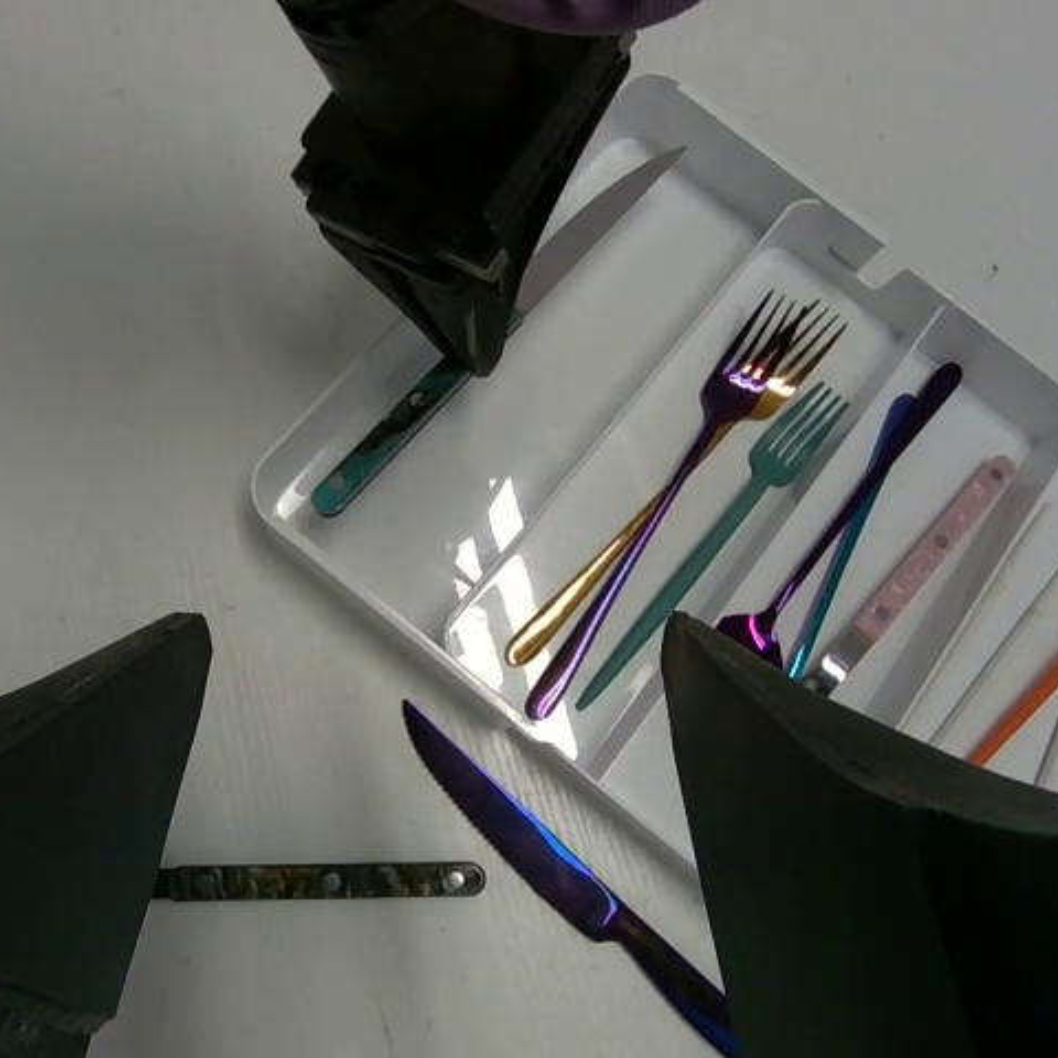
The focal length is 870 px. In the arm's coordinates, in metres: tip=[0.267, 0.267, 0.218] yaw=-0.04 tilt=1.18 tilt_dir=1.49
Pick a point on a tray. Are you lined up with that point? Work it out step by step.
Tray: at (510, 490)
Going straight down, the gripper lands at: (393, 730)
Gap right in the image ≈ 0.046 m
Gap up in the image ≈ 0.101 m
Image right, in the arm's axes = (cos(yaw), sin(yaw)) = (cos(-0.04), sin(-0.04)) = (0.999, -0.040)
Image up, in the arm's axes = (-sin(yaw), cos(yaw)) = (0.040, 0.999)
Move = gap right × image right + gap up × image up = 0.046 × (0.999, -0.040) + 0.101 × (0.040, 0.999) = (0.050, 0.099) m
Target = tip + move = (0.267, 0.267) + (0.050, 0.099) = (0.317, 0.366) m
Length of the move = √(0.050² + 0.099²) = 0.111 m
Lined up (within 0.02 m)? 0.111 ≥ 0.02, so no
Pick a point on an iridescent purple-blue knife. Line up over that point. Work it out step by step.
Iridescent purple-blue knife: at (510, 827)
Going straight down, the gripper lands at: (393, 730)
Gap right in the image ≈ 0.047 m
Gap up in the image ≈ -0.037 m
Image right, in the arm's axes = (cos(yaw), sin(yaw)) = (cos(-0.04), sin(-0.04)) = (0.999, -0.040)
Image up, in the arm's axes = (-sin(yaw), cos(yaw)) = (0.040, 0.999)
Move = gap right × image right + gap up × image up = 0.047 × (0.999, -0.040) + (-0.037) × (0.040, 0.999) = (0.045, -0.039) m
Target = tip + move = (0.267, 0.267) + (0.045, -0.039) = (0.312, 0.228) m
Length of the move = √(0.045² + (-0.039)²) = 0.060 m
Lined up before moving (within 0.02 m)? 0.060 ≥ 0.02, so no
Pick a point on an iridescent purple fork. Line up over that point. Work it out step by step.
Iridescent purple fork: at (765, 358)
Going straight down, the gripper lands at: (393, 730)
Gap right in the image ≈ 0.162 m
Gap up in the image ≈ 0.168 m
Image right, in the arm's axes = (cos(yaw), sin(yaw)) = (cos(-0.04), sin(-0.04)) = (0.999, -0.040)
Image up, in the arm's axes = (-sin(yaw), cos(yaw)) = (0.040, 0.999)
Move = gap right × image right + gap up × image up = 0.162 × (0.999, -0.040) + 0.168 × (0.040, 0.999) = (0.169, 0.161) m
Target = tip + move = (0.267, 0.267) + (0.169, 0.161) = (0.436, 0.428) m
Length of the move = √(0.169² + 0.161²) = 0.233 m
Lined up before moving (within 0.02 m)? 0.233 ≥ 0.02, so no
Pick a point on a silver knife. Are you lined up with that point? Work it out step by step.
Silver knife: at (585, 230)
Going straight down, the gripper lands at: (393, 730)
Gap right in the image ≈ 0.081 m
Gap up in the image ≈ 0.230 m
Image right, in the arm's axes = (cos(yaw), sin(yaw)) = (cos(-0.04), sin(-0.04)) = (0.999, -0.040)
Image up, in the arm's axes = (-sin(yaw), cos(yaw)) = (0.040, 0.999)
Move = gap right × image right + gap up × image up = 0.081 × (0.999, -0.040) + 0.230 × (0.040, 0.999) = (0.090, 0.227) m
Target = tip + move = (0.267, 0.267) + (0.090, 0.227) = (0.357, 0.494) m
Length of the move = √(0.090² + 0.227²) = 0.244 m
Lined up (within 0.02 m)? 0.244 ≥ 0.02, so no
